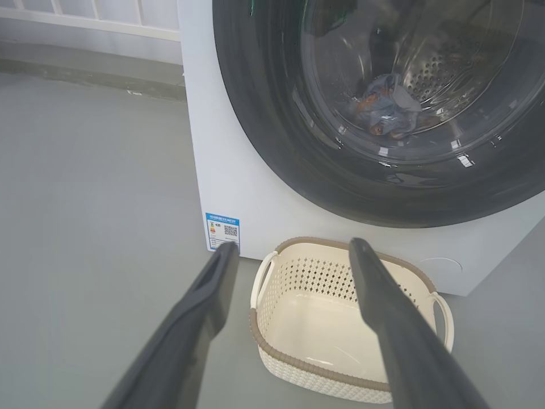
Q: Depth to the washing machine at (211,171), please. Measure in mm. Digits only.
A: 454
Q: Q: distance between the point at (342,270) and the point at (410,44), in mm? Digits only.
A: 377
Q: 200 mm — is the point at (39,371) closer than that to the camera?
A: No
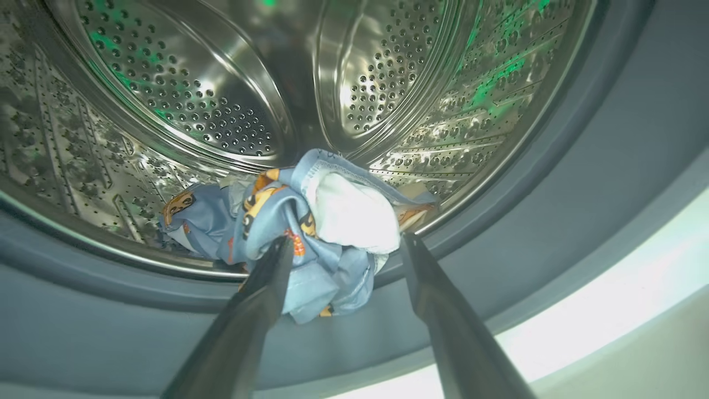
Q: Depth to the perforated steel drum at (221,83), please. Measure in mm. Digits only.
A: 302
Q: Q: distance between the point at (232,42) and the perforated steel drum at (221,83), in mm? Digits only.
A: 45
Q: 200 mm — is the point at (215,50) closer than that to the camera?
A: No
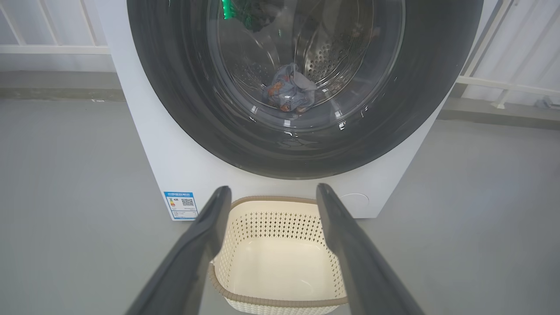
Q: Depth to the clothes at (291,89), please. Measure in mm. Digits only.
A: 410
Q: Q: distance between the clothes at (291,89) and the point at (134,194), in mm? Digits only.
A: 551
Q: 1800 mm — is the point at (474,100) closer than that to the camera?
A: Yes
